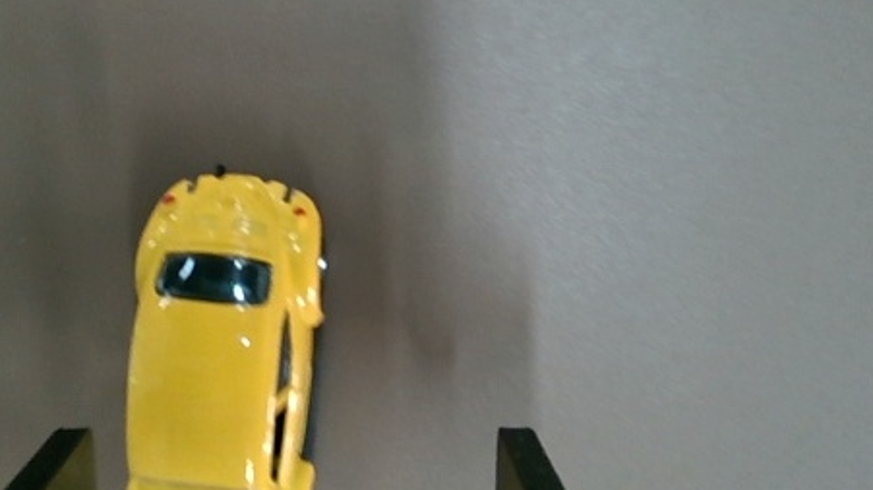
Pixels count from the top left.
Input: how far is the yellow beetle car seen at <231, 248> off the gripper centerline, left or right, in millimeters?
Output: Left by 16 mm
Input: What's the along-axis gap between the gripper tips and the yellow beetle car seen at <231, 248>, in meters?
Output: About 0.014 m
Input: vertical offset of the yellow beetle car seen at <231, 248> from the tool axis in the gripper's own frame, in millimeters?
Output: Up by 42 mm
